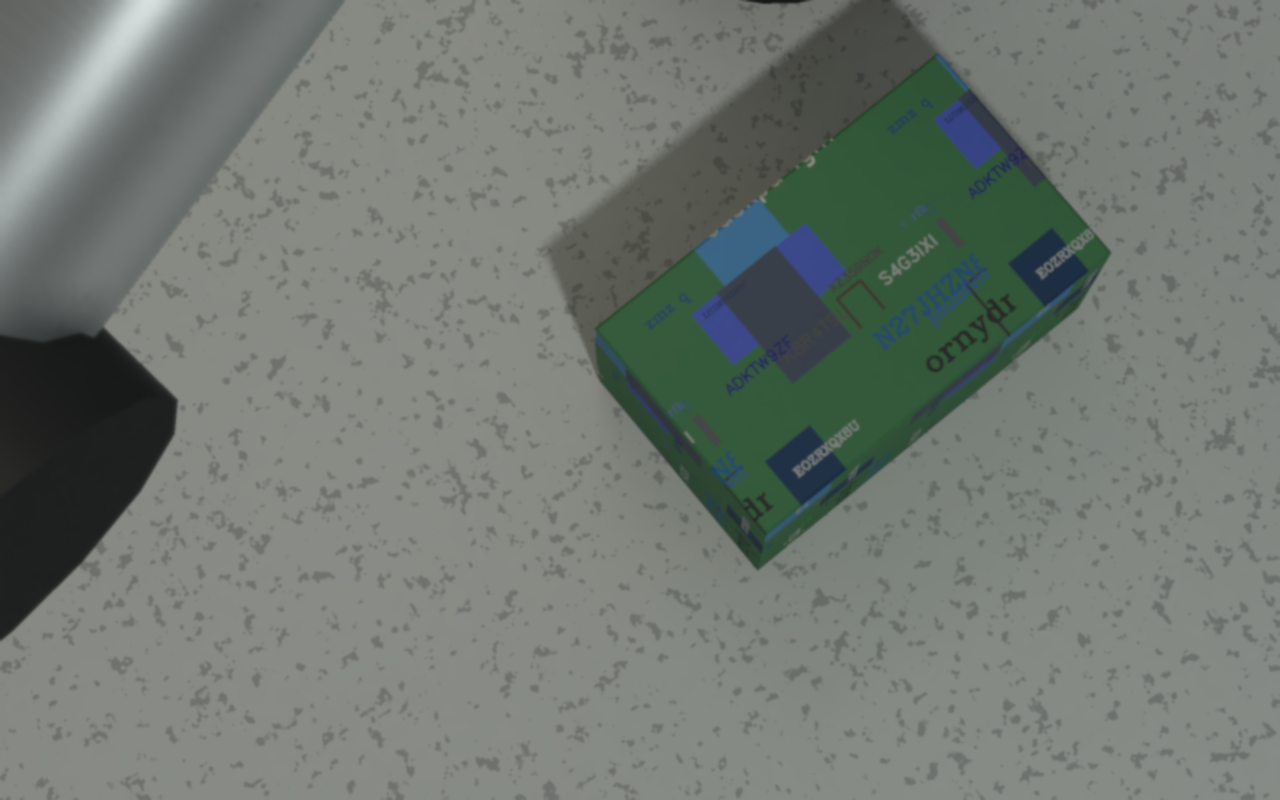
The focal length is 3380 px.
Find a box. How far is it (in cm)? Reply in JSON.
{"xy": [847, 310], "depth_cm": 88.2}
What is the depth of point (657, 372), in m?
0.879
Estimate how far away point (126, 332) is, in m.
0.956
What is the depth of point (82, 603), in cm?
94.2
